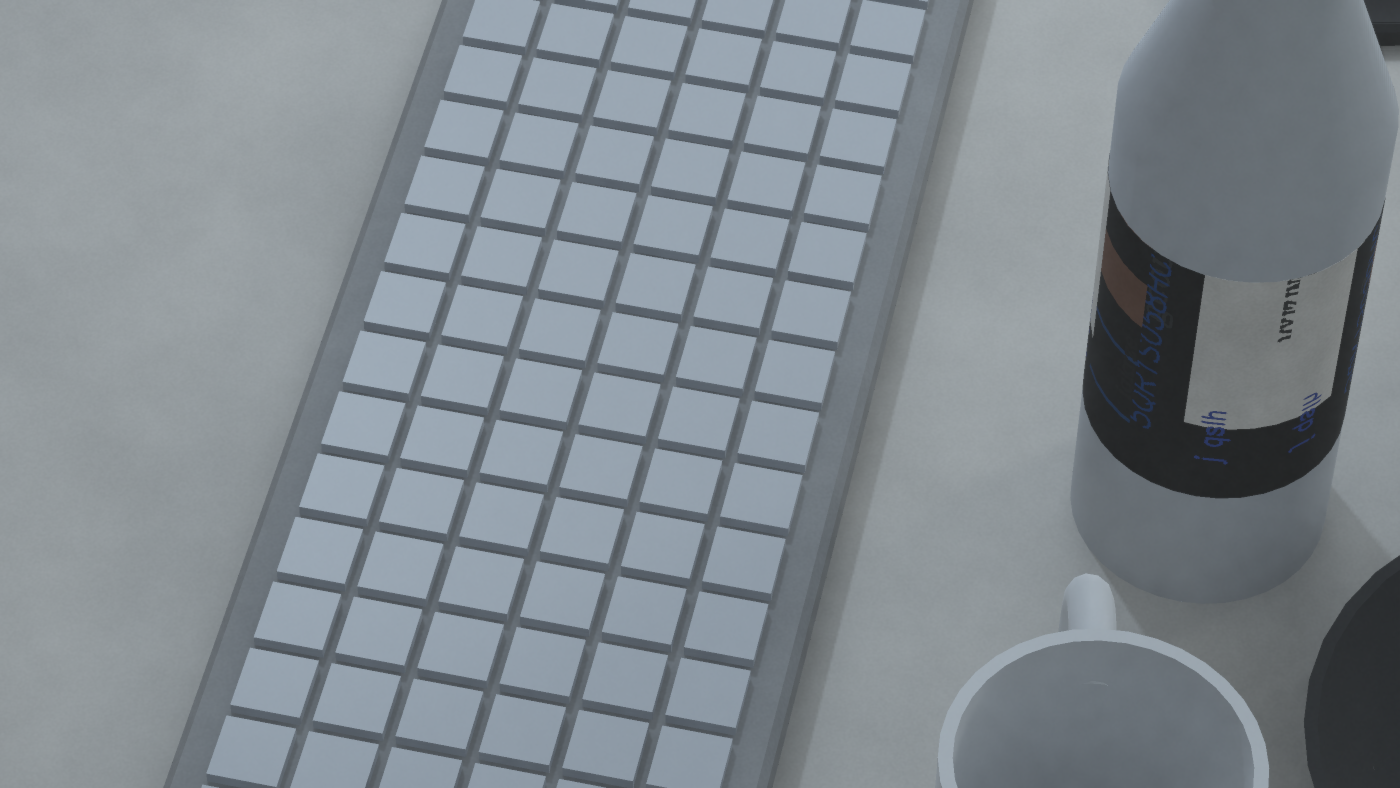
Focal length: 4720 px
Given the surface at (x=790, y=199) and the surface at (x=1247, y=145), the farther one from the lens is the surface at (x=790, y=199).
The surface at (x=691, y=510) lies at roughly 43 inches from the camera.
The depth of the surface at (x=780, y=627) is 42 inches.
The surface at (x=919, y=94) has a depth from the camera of 46 inches.
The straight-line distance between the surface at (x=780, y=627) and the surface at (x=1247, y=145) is 7 inches.
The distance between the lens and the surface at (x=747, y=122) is 46 inches.
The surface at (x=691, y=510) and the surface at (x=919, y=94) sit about 6 inches from each other.
